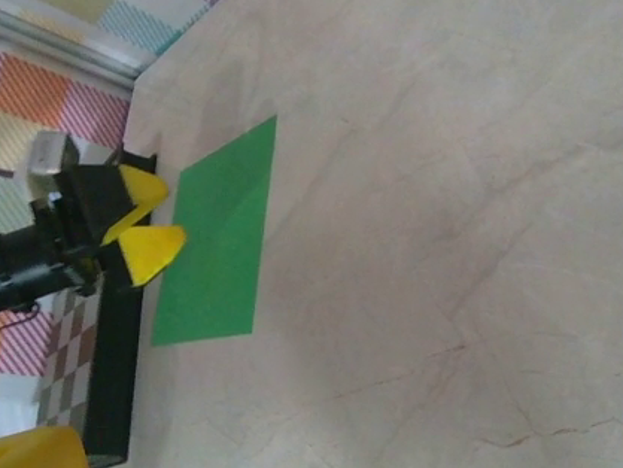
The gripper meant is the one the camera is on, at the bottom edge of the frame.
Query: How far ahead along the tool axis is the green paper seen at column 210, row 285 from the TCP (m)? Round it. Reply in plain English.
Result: The green paper seen at column 210, row 285 is 0.38 m ahead.
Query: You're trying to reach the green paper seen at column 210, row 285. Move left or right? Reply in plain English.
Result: From what I can see, left.
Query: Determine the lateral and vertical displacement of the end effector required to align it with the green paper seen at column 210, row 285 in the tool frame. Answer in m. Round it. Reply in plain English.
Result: The gripper should go 0.14 m left and 0.20 m down.
